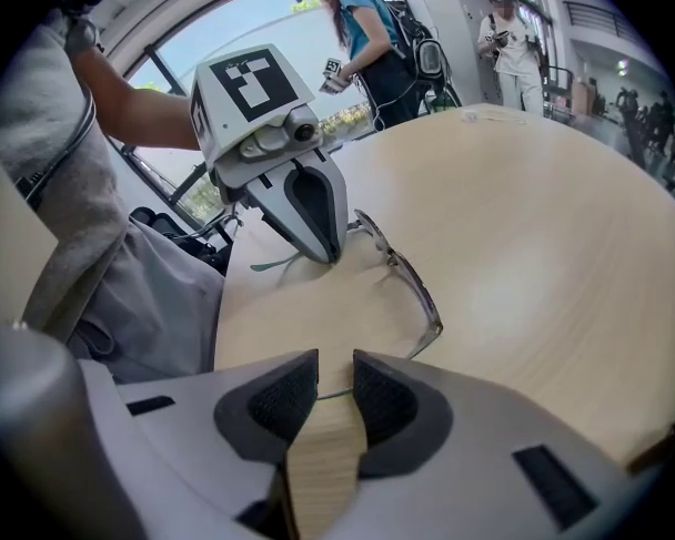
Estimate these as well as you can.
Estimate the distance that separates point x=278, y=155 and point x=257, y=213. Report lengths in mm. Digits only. 288
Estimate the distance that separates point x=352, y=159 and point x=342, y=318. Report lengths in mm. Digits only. 366
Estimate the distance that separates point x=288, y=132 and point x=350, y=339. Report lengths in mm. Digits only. 183
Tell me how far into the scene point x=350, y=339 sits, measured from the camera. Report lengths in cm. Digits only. 13.3
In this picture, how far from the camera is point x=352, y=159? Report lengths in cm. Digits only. 34.8
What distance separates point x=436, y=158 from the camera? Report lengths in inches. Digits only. 9.0
